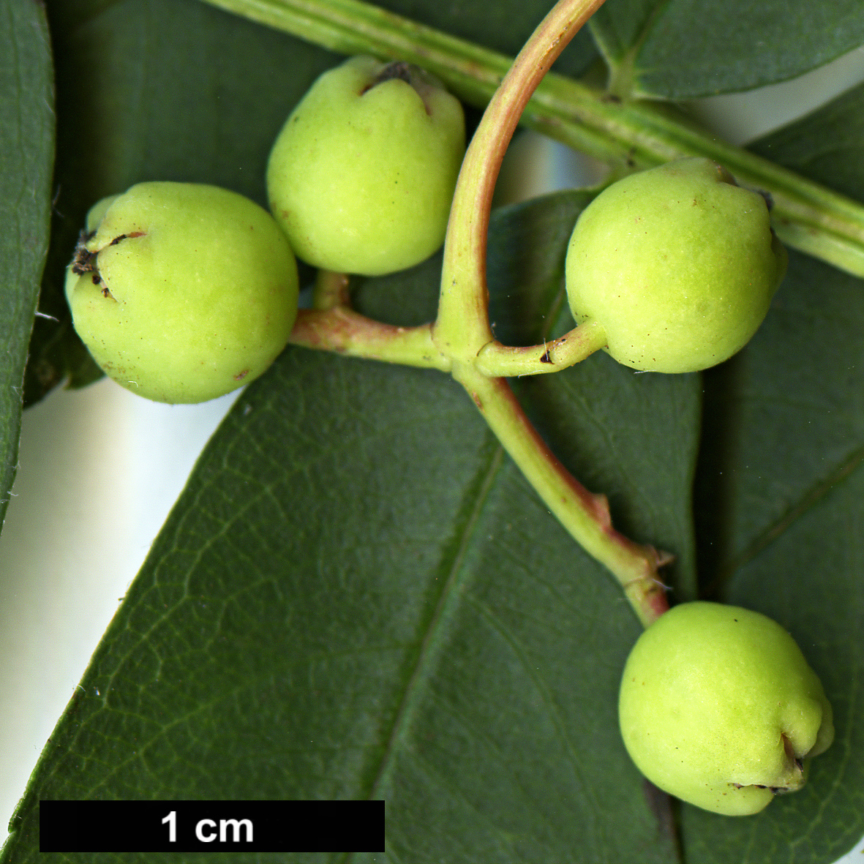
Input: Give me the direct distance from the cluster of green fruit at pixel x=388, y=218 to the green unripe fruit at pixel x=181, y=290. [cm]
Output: 0.6cm
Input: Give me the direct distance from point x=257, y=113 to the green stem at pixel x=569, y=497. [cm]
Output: 1.7cm
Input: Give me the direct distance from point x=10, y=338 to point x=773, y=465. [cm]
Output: 2.5cm
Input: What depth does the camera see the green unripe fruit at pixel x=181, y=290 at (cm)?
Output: 3.7cm
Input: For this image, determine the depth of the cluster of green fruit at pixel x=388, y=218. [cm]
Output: 3.9cm
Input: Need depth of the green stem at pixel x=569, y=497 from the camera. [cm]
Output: 3.9cm
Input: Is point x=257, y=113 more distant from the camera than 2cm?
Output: Yes
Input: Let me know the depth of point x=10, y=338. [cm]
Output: 4.0cm
